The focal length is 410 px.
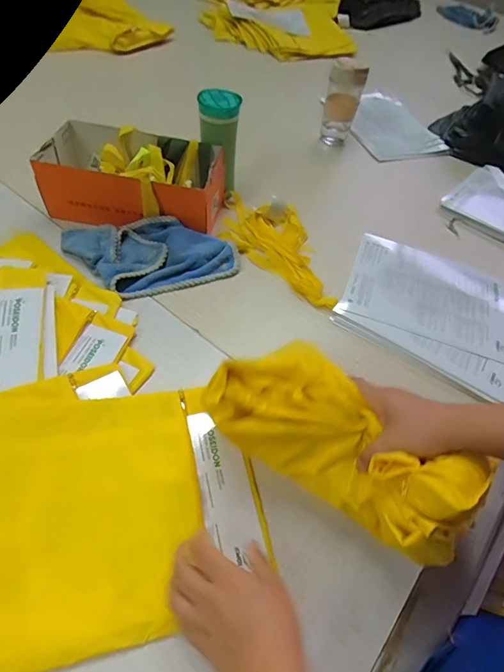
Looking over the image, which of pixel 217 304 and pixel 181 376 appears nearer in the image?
pixel 181 376

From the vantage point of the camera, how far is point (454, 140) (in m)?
1.089

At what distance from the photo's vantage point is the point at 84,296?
0.635 metres

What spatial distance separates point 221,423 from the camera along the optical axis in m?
0.410

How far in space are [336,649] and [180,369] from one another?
37.0cm

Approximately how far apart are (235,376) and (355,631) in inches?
11.41

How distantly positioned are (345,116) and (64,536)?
1036 millimetres

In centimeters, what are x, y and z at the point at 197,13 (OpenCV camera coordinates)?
(-19.6, -117.0, 148.4)

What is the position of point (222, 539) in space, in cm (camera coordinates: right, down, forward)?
(-3.3, 22.6, 45.5)

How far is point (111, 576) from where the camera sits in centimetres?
41.6

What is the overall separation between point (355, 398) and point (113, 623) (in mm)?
323

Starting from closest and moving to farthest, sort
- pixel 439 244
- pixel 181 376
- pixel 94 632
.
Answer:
pixel 94 632, pixel 181 376, pixel 439 244

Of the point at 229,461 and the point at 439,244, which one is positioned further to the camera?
the point at 439,244

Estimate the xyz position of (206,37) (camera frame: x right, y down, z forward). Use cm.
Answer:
(-15.4, -102.1, 140.1)

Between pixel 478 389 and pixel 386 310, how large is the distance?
7.14 inches

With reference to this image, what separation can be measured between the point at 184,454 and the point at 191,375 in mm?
116

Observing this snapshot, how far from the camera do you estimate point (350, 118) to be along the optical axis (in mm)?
1005

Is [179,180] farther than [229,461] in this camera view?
Yes

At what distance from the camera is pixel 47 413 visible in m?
0.498

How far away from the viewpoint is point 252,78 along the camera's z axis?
1.439 metres

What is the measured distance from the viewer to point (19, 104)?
1.241 m

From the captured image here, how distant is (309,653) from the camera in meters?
0.409

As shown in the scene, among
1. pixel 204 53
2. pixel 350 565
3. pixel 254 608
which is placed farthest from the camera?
pixel 204 53
